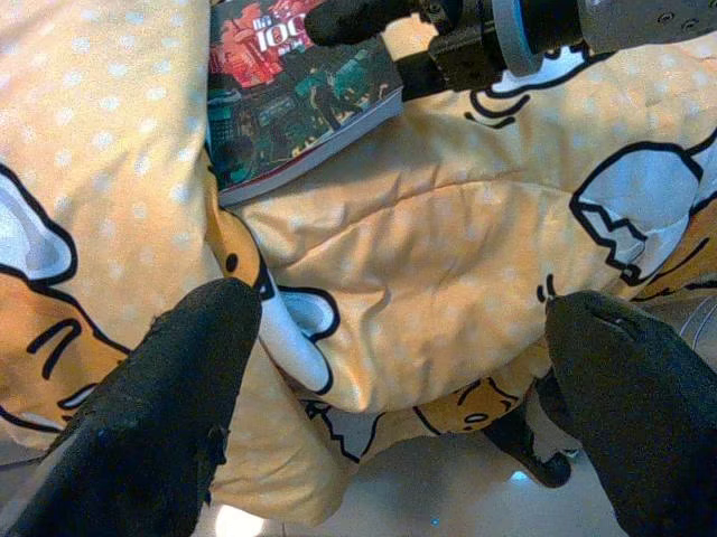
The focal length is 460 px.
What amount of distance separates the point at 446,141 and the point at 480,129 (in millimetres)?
26

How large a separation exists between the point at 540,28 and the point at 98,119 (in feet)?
0.810

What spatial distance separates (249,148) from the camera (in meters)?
0.298

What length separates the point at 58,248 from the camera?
27.3cm

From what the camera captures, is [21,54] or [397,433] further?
[397,433]

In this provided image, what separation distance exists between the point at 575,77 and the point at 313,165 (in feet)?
0.661

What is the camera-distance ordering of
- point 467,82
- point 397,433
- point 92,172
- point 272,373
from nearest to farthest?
point 467,82 → point 92,172 → point 272,373 → point 397,433

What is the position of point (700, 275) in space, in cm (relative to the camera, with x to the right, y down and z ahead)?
(30.0, 0.5, 40.9)

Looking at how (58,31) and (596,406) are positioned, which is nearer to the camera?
(596,406)

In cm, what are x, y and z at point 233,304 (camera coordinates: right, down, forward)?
(-2.5, 0.7, 9.0)

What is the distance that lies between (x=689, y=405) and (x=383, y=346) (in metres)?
0.274

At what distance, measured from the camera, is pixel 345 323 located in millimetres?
327

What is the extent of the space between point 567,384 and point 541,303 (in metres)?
0.266

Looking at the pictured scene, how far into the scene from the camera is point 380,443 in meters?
0.554

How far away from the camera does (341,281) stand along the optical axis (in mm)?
318

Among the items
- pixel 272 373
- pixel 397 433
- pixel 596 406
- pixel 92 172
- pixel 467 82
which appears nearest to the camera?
pixel 596 406

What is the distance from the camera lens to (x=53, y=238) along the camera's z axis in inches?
10.71

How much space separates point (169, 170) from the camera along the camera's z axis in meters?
0.264

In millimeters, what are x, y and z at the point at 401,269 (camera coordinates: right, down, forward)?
(27, -1, 323)

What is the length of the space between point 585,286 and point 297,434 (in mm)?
242

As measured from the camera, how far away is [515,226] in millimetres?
325

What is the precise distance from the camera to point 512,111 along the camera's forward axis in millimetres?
322
